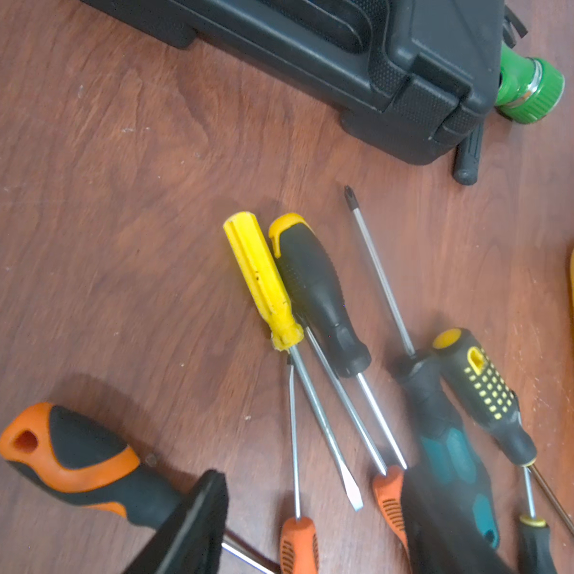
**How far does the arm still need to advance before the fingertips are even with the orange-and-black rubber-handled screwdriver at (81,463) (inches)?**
Approx. 0.7 in

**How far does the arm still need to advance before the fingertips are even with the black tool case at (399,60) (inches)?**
Approx. 5.0 in

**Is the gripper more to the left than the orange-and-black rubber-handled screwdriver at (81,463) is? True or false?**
False

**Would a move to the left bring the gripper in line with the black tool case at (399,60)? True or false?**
False

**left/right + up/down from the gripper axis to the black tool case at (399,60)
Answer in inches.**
Right by 1.6 in, then up by 4.4 in

